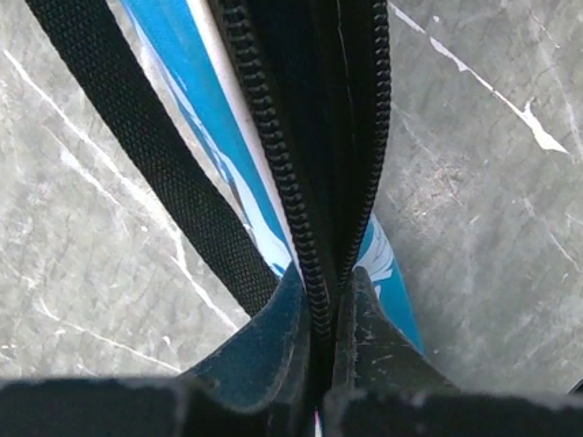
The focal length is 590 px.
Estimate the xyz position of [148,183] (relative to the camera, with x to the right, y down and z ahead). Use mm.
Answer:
(-67, -17, 290)

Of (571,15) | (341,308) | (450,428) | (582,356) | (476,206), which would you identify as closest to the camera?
(450,428)

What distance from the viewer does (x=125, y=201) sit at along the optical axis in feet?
0.965

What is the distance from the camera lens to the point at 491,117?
271mm

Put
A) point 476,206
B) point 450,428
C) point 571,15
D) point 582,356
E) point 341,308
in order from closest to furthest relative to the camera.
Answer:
point 450,428 → point 341,308 → point 571,15 → point 476,206 → point 582,356

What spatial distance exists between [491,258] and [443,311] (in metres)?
0.038

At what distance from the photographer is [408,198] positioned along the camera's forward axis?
28.7 centimetres

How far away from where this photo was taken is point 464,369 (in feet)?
1.046

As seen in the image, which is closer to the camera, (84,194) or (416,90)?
(416,90)

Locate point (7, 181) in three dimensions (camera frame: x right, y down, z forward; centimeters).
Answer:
(-13.3, -1.8, 29.4)

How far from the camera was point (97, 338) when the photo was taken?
321 mm

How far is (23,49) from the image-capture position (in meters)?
0.273

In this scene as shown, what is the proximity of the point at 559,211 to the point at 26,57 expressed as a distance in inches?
10.34

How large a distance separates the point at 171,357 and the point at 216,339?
0.026 metres

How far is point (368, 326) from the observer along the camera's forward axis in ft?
0.328

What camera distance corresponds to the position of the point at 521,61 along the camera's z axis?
0.858ft

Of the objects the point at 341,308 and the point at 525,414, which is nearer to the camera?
the point at 525,414

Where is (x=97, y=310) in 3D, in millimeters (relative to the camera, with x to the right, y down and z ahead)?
(-98, 47, 315)

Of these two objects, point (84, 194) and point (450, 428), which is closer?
point (450, 428)

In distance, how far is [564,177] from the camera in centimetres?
27.9

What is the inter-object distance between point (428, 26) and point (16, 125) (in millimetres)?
194

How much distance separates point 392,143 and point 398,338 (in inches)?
7.67

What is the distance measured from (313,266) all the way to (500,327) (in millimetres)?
234
